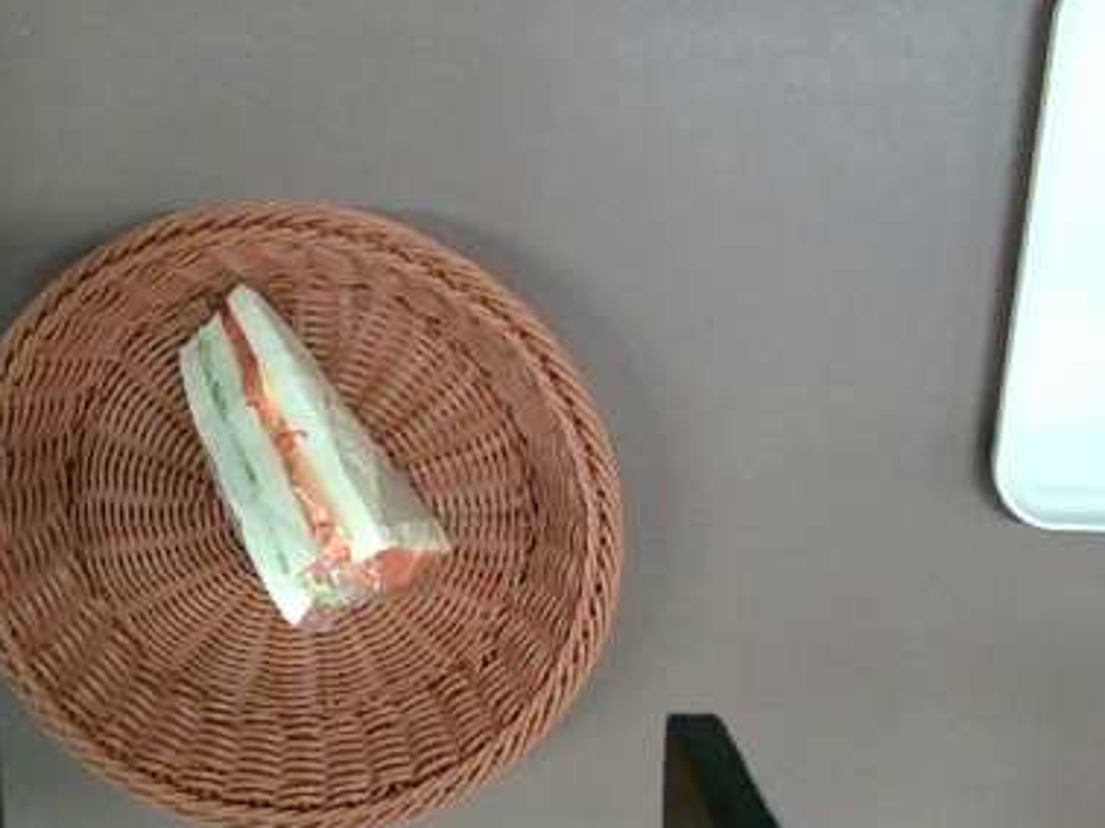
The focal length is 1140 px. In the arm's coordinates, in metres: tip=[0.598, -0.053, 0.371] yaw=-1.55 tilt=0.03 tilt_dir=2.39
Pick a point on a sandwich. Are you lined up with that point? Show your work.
Sandwich: at (305, 460)
Spot straight below the gripper: (469, 333)
Error right in the picture ≈ -0.063 m
Error up in the picture ≈ -0.040 m
Picture right, in the arm's axes = (cos(yaw), sin(yaw)) = (cos(-1.55), sin(-1.55)) = (0.021, -1.000)
Picture up, in the arm's axes = (-sin(yaw), cos(yaw)) = (1.000, 0.021)
Move = error right × picture right + error up × picture up = -0.063 × (0.021, -1.000) + (-0.040) × (1.000, 0.021) = (-0.041, 0.062) m
New position = tip + move = (0.598, -0.053) + (-0.041, 0.062) = (0.557, 0.009) m
Length of the move = √((-0.041)² + 0.062²) = 0.074 m
Lined up (within 0.02 m)? 0.074 ≥ 0.02, so no
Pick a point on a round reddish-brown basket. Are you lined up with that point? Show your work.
Round reddish-brown basket: at (100, 633)
Spot straight below the gripper: (469, 333)
Error right in the picture ≈ -0.180 m
Error up in the picture ≈ -0.149 m
Picture right, in the arm's axes = (cos(yaw), sin(yaw)) = (cos(-1.55), sin(-1.55)) = (0.021, -1.000)
Picture up, in the arm's axes = (-sin(yaw), cos(yaw)) = (1.000, 0.021)
Move = error right × picture right + error up × picture up = -0.180 × (0.021, -1.000) + (-0.149) × (1.000, 0.021) = (-0.153, 0.177) m
New position = tip + move = (0.598, -0.053) + (-0.153, 0.177) = (0.445, 0.124) m
Length of the move = √((-0.153)² + 0.177²) = 0.234 m
Lined up (within 0.02 m)? 0.234 ≥ 0.02, so no
